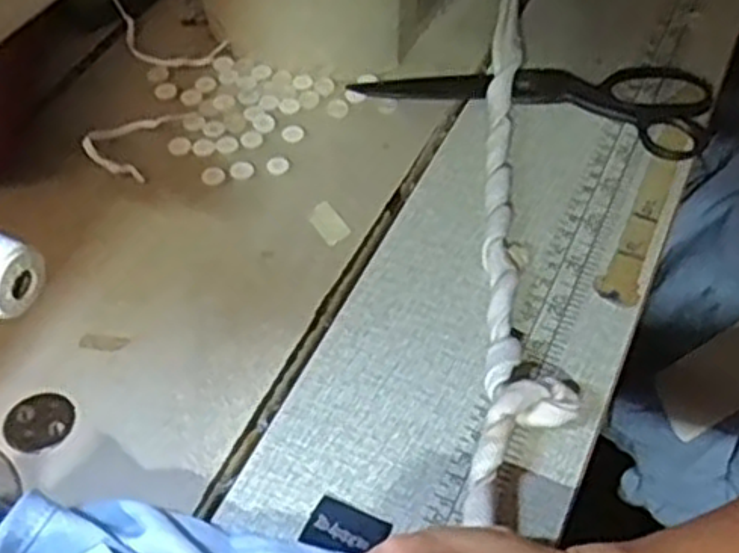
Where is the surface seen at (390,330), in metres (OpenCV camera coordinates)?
(0.009, 0.021, 0.370)

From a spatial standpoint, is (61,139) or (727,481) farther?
(727,481)

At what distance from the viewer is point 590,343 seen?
36.3 cm

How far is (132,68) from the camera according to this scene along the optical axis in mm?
472

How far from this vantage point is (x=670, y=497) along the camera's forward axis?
0.586m

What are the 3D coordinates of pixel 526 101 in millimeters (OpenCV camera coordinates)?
(76, -85, 450)

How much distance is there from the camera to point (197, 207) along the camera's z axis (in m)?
0.414

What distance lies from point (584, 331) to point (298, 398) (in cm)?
11.6

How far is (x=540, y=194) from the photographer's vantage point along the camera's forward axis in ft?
1.359

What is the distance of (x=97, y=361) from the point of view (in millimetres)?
364

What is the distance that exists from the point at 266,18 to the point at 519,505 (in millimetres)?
257

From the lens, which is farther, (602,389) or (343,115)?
(343,115)

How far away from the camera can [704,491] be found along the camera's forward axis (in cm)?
56.4

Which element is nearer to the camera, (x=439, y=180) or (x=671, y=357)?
(x=439, y=180)

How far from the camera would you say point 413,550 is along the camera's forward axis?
261mm

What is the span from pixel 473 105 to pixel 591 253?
99mm

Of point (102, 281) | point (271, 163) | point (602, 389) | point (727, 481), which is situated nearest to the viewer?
point (602, 389)

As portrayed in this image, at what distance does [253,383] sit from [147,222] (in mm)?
97

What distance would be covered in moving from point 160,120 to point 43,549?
8.91 inches

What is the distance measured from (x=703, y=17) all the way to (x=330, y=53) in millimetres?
207

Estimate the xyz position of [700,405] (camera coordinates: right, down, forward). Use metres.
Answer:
(0.205, 0.080, 0.557)

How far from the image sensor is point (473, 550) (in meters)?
0.263

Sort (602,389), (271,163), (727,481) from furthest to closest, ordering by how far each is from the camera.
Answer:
(727,481) > (271,163) > (602,389)
